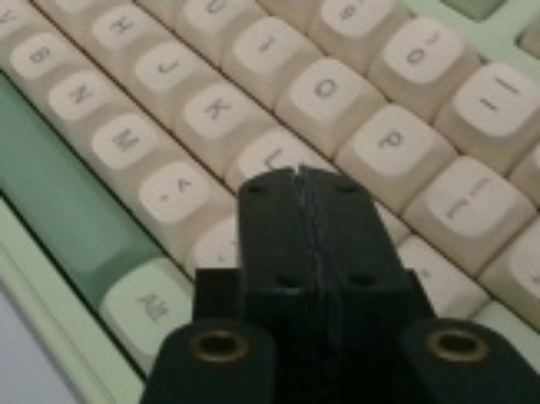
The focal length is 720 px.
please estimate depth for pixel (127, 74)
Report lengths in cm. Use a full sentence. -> Seen from the camera, pixel (127, 74) lies at a depth of 16.8 centimetres.
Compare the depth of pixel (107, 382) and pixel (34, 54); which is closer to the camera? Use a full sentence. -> Of pixel (107, 382) and pixel (34, 54), the one in front from the camera's view is pixel (107, 382).
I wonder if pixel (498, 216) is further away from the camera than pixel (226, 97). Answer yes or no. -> No
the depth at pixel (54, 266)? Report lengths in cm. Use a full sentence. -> The camera is separated from pixel (54, 266) by 15.0 centimetres.
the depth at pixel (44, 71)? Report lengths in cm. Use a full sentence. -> Measured from the camera, pixel (44, 71) is 16.9 centimetres away.
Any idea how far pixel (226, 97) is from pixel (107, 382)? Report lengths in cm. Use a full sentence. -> The straight-line distance between pixel (226, 97) and pixel (107, 382) is 6.4 centimetres.
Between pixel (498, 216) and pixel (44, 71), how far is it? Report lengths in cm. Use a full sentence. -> From pixel (44, 71) to pixel (498, 216) it is 10.8 centimetres.
